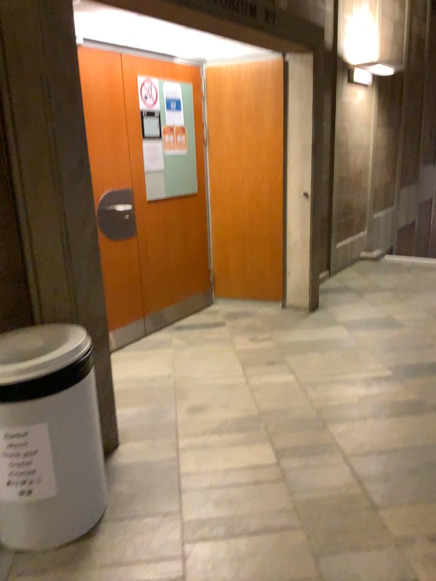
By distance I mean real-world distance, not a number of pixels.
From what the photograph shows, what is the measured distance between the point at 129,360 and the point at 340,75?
3533mm

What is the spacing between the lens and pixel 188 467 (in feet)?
7.36

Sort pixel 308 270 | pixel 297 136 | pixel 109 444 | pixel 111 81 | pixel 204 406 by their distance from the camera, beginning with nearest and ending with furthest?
pixel 109 444
pixel 204 406
pixel 111 81
pixel 297 136
pixel 308 270

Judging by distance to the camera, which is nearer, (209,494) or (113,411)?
(209,494)

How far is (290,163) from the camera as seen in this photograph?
393cm

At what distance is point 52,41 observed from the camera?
1.87 meters

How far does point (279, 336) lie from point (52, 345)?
2330 mm

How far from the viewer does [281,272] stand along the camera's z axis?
13.9 feet

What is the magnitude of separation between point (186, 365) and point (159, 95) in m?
2.03

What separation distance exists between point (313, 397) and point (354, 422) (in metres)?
0.34

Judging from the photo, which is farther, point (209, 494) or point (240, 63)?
point (240, 63)

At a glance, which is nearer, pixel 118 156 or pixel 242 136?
pixel 118 156

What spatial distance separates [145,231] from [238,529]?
7.78ft

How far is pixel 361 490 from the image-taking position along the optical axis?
2041 millimetres

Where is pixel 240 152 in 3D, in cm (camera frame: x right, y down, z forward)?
(20, -112, 411)

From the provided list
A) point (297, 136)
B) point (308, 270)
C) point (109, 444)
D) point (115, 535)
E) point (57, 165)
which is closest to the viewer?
point (115, 535)

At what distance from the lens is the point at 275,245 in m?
4.20

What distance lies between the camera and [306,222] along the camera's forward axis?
4.11 meters

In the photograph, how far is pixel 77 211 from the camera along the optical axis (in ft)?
6.71

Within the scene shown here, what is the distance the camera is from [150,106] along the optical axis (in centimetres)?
360

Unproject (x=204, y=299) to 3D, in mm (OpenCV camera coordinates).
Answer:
(-117, 144, 4488)

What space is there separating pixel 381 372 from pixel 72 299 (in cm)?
203

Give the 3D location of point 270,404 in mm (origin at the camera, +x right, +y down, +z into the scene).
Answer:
(308, 694, 2803)
